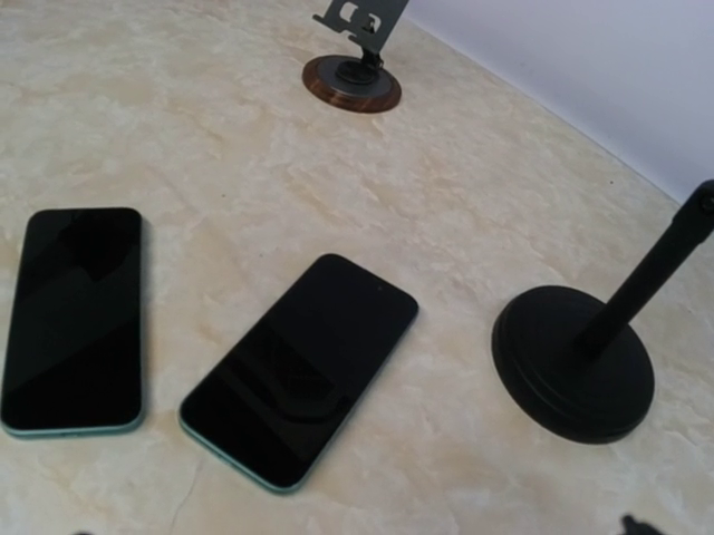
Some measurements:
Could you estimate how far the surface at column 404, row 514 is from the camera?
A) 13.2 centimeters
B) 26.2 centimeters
B
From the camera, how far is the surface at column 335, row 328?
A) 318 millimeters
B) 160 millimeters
A
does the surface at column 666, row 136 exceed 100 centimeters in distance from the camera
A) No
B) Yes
A
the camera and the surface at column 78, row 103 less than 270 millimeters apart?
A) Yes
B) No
B
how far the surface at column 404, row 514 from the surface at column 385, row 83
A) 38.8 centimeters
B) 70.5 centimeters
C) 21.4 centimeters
A
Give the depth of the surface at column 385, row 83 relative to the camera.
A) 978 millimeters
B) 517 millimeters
B
